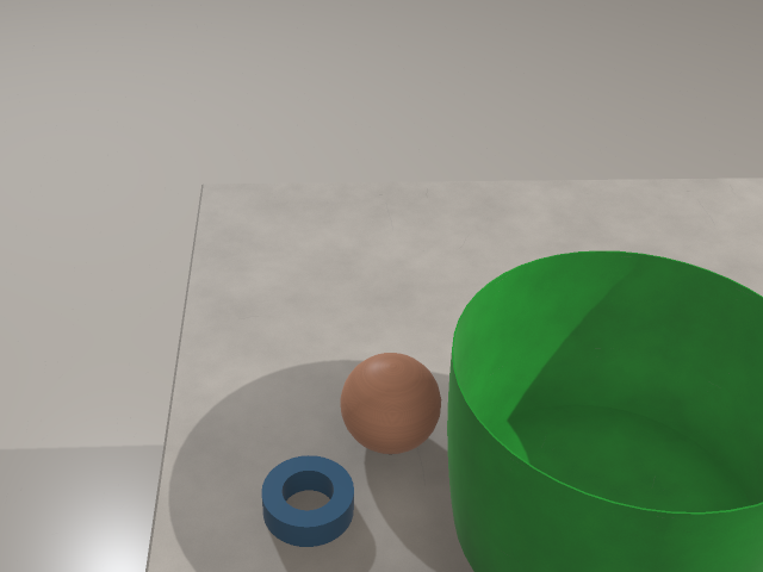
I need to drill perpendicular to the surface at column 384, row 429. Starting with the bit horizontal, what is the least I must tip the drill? About 14°
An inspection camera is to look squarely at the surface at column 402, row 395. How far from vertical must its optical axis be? About 37°
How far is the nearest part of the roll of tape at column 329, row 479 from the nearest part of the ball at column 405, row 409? About 2.1 cm
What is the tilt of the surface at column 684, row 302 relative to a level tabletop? About 89°
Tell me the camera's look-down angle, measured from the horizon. About 38°
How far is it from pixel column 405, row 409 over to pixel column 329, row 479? About 6.5 cm
